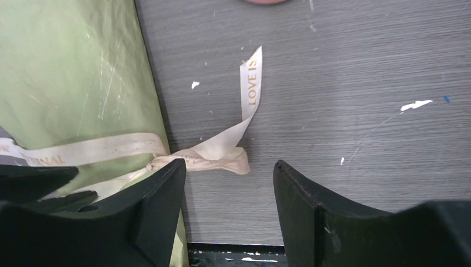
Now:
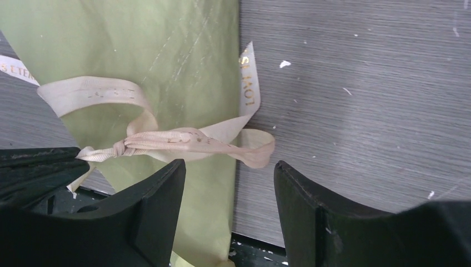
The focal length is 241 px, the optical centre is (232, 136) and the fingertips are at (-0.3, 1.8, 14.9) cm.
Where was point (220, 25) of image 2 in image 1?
[128, 67]
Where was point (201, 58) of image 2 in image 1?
[118, 97]
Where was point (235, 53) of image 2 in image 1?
[150, 85]
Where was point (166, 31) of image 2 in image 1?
[85, 84]
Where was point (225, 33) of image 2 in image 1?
[135, 72]
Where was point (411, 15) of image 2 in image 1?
[277, 24]
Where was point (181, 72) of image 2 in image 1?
[105, 111]
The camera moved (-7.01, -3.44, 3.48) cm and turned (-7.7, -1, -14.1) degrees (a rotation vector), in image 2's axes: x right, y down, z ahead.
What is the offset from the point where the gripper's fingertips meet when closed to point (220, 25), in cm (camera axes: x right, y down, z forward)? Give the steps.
Same point in image 1: (128, 67)
Lens distortion: small
With the camera's turn undone = (128, 67) rotated by (7.7, 1, 14.1) degrees = (152, 7)
Parallax in x = 152 - 220 = -68 px
Pixels from centre = 152 - 232 = -80 px
Depth = (focal length · move right - pixels from centre · move ahead) / parallax = (241 · (-7.01) - (-80) · 3.48) / (-68) = (-1689.41 - (-278.4)) / (-68) = -1411.01 / (-68) = 20.8 cm
Right of the camera = (x - centre x) · depth / focal length = (220 - 232) · 20.8 / 241 = -1.0 cm
Down from the camera = (y - centre y) · depth / focal length = (25 - 136) · 20.8 / 241 = -9.6 cm
Offset = (right, down, depth) - fingertips = (-1.0, -9.6, 20.8) - (-0.3, 1.8, 14.9) = (-0.7, -11.4, 5.9) cm
Between the fingers? no
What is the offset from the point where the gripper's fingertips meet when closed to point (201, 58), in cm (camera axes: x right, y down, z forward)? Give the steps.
Same point in image 1: (118, 97)
Lens distortion: small
With the camera's turn undone = (118, 97) rotated by (7.7, 1, 14.1) degrees = (136, 36)
Parallax in x = 136 - 201 = -65 px
Pixels from centre = 136 - 232 = -96 px
Depth = (focal length · move right - pixels from centre · move ahead) / parallax = (241 · (-7.01) - (-96) · 3.48) / (-65) = (-1689.41 - (-334.08)) / (-65) = -1355.33 / (-65) = 20.9 cm
Right of the camera = (x - centre x) · depth / focal length = (201 - 232) · 20.9 / 241 = -2.7 cm
Down from the camera = (y - centre y) · depth / focal length = (58 - 136) · 20.9 / 241 = -6.8 cm
Offset = (right, down, depth) - fingertips = (-2.7, -6.8, 20.9) - (-0.3, 1.8, 14.9) = (-2.4, -8.6, 6.0) cm
Between the fingers? no
